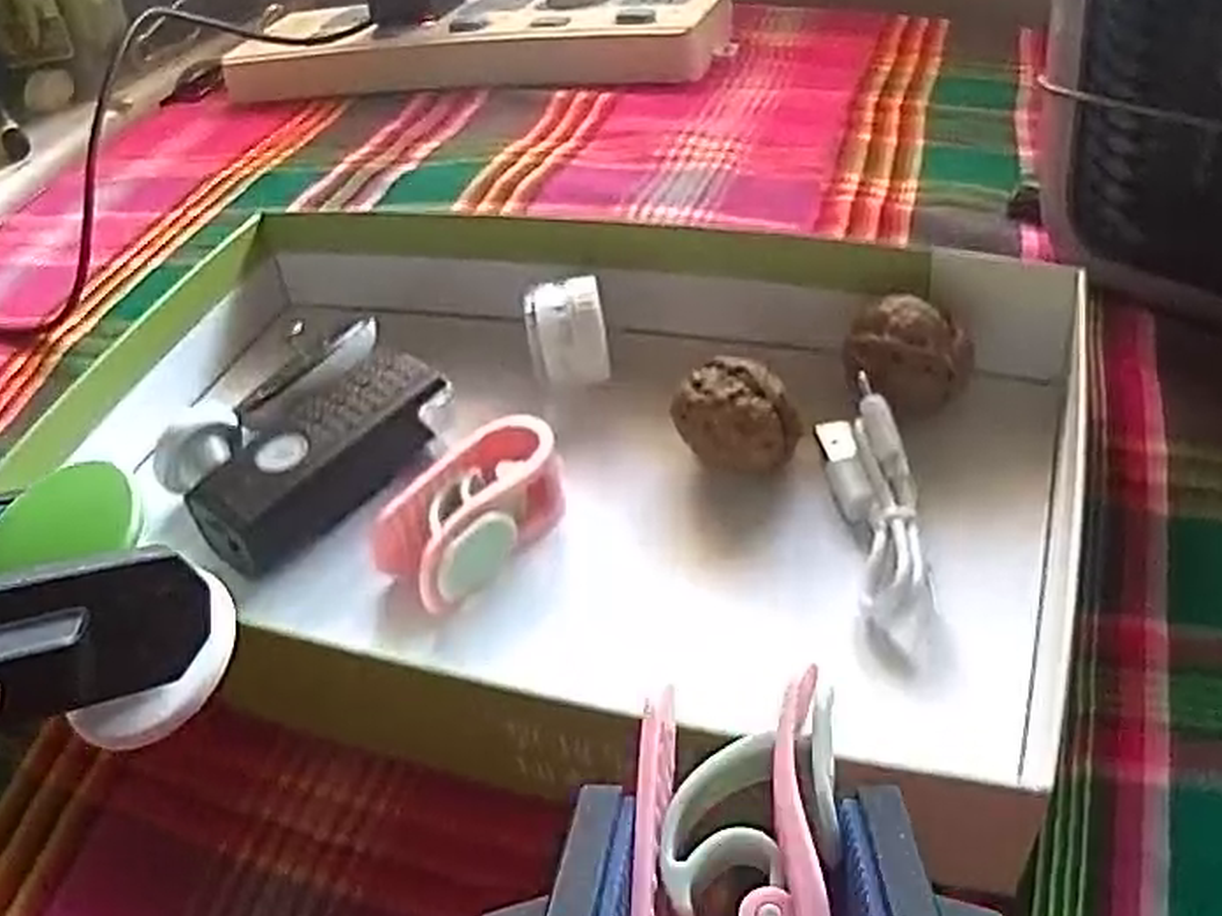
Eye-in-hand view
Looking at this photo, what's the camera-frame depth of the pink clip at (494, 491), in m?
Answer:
around 0.223 meters
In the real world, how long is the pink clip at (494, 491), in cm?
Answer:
around 4.6 centimeters
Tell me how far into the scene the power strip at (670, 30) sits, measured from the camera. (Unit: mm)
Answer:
around 416 millimeters
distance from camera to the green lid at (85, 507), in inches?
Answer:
around 5.2 inches
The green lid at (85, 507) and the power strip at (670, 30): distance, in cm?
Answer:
around 35.9 centimeters
